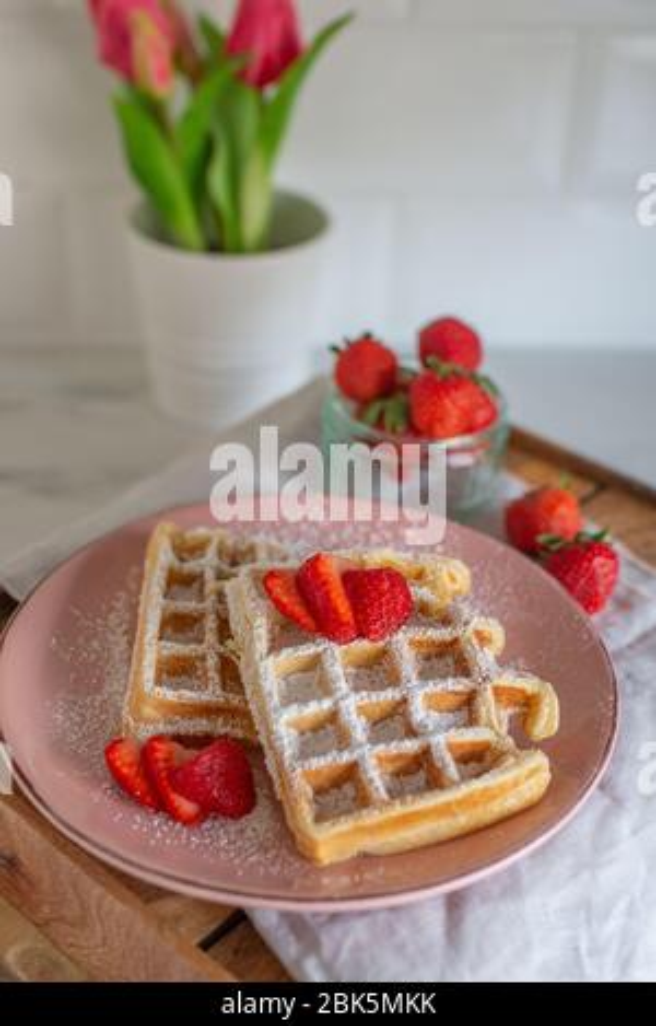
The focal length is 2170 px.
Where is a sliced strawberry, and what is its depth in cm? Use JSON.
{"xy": [217, 779], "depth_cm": 83.4}
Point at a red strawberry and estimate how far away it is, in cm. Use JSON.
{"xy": [326, 598], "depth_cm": 87.7}
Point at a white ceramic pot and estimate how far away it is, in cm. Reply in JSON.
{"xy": [232, 316], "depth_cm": 120.6}
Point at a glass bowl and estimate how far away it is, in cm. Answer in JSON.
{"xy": [458, 453], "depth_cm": 102.9}
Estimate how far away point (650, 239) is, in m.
1.315
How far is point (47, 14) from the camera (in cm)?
120.1
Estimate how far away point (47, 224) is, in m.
1.274
